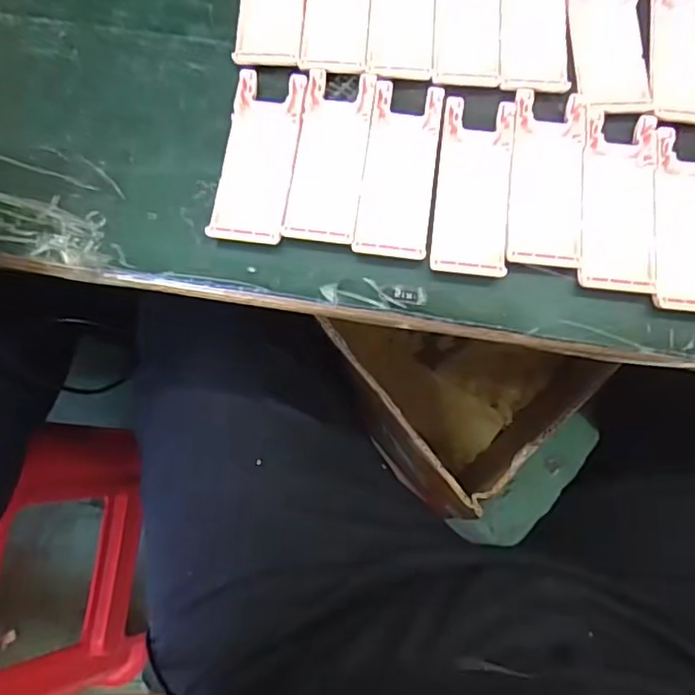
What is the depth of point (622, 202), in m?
0.319
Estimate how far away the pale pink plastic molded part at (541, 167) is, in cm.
32.5
